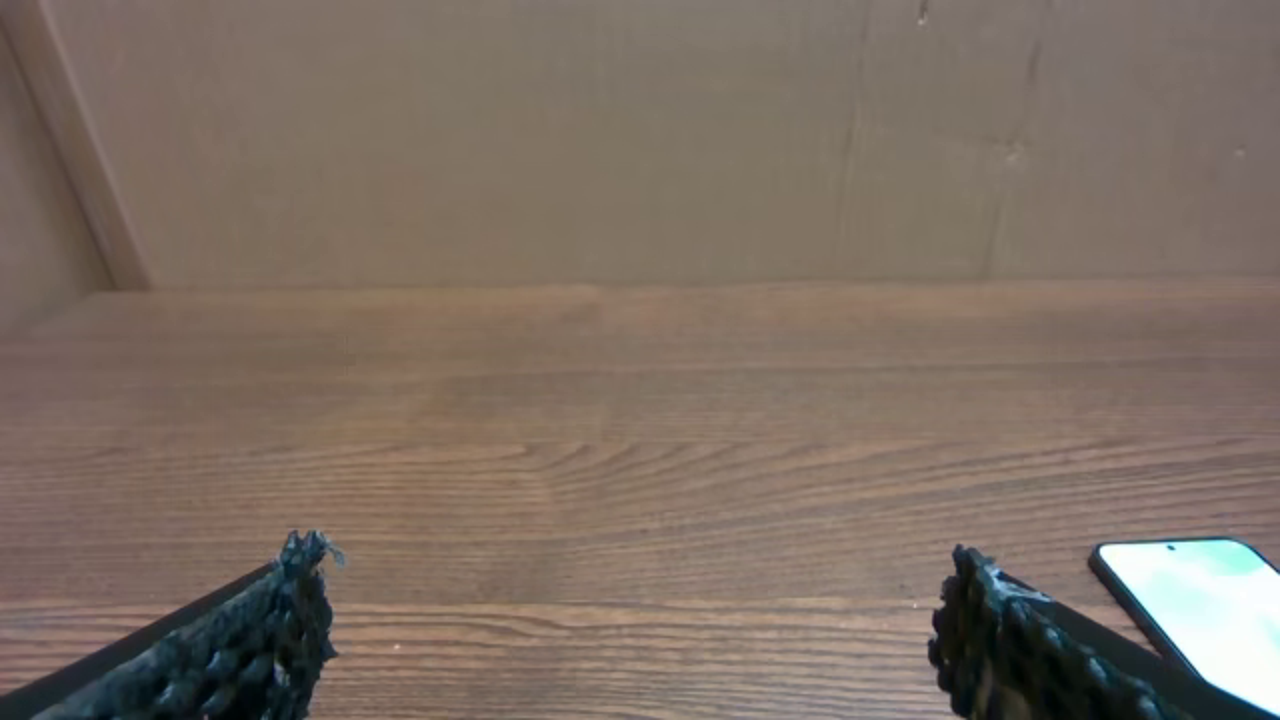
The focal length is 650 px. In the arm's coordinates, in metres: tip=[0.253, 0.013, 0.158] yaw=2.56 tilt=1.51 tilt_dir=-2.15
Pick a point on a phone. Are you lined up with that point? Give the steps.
Phone: pixel (1193, 587)
Where the gripper would land if lowered straight down: below the image
Offset right in the image ≈ 0.248 m
Offset up in the image ≈ 0.138 m
Image right, in the arm's axes = (cos(yaw), sin(yaw)) = (cos(2.56), sin(2.56)) = (-0.836, 0.549)
Image up, in the arm's axes = (-sin(yaw), cos(yaw)) = (-0.549, -0.836)
Move = offset right × image right + offset up × image up = 0.248 × (-0.836, 0.549) + 0.138 × (-0.549, -0.836) = (-0.283, 0.021) m
Goal = tip + move = (0.253, 0.013) + (-0.283, 0.021) = (-0.030, 0.034) m
Length of the move = √((-0.283)² + 0.021²) = 0.284 m
Lined up (within 0.02 m)? 0.284 ≥ 0.02, so no
